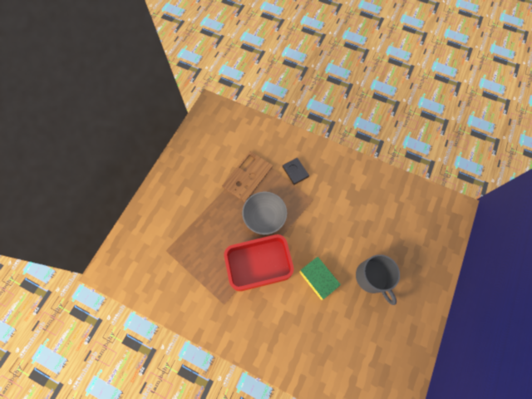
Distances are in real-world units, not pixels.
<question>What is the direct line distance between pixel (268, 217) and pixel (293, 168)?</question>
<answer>6.7 in</answer>
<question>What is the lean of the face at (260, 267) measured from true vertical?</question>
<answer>90 degrees</answer>
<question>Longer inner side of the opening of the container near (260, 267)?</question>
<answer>6.1 in</answer>
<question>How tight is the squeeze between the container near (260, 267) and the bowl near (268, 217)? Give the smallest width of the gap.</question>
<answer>0.3 in</answer>
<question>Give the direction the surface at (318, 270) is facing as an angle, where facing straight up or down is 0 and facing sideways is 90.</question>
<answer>0 degrees</answer>
